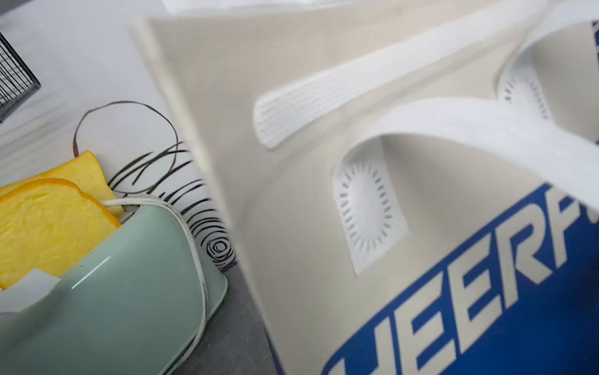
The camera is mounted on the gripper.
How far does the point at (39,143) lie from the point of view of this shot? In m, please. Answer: 0.436 meters.
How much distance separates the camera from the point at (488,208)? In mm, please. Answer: I'd estimate 106 millimeters.
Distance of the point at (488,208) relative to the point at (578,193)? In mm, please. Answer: It comes to 28 millimeters.
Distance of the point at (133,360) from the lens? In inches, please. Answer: Roughly 14.7 inches from the viewpoint.
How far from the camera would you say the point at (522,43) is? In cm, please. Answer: The camera is 10.6 centimeters from the point at (522,43).
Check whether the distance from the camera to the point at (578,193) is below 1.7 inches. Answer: No.
